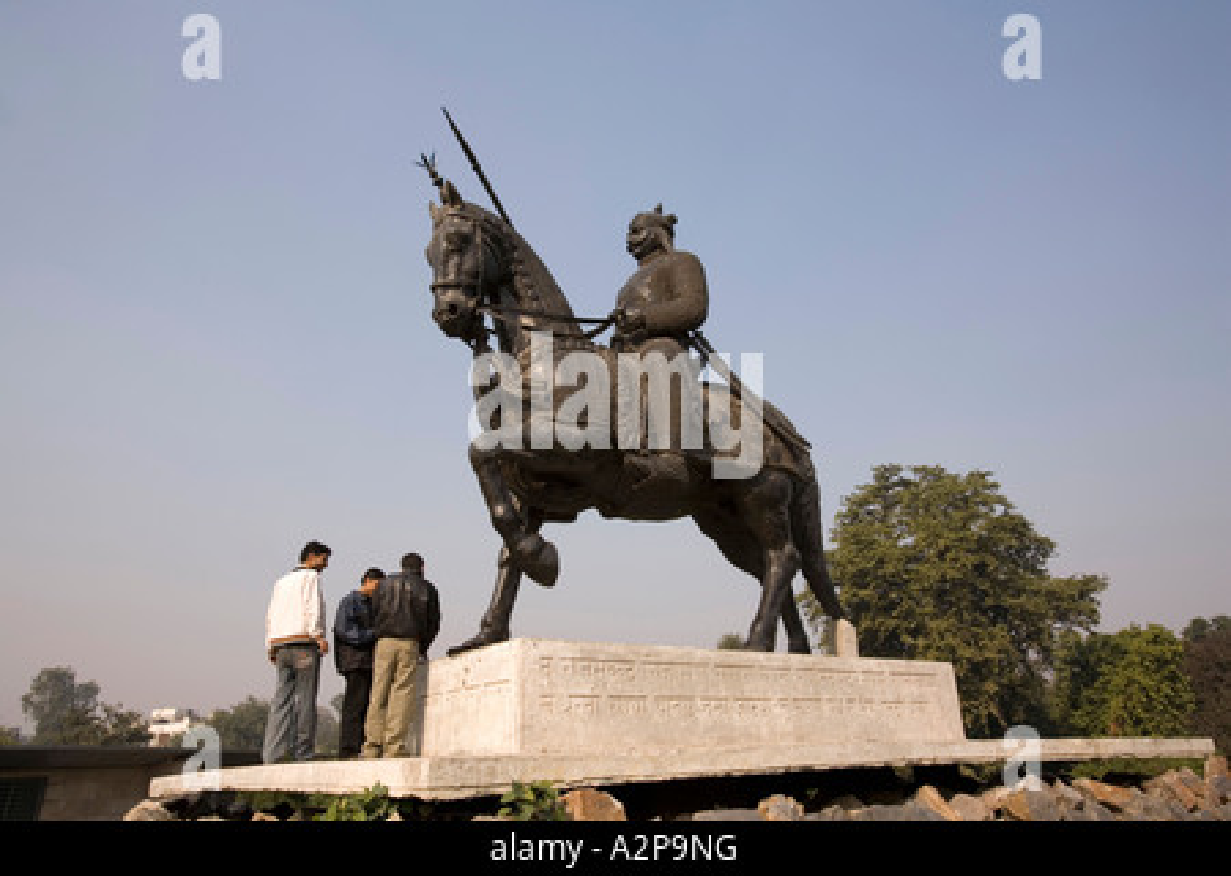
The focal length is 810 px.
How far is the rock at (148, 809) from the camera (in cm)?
576.2
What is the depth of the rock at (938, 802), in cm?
612.1
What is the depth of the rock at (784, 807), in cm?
521.7
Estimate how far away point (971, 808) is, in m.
6.273
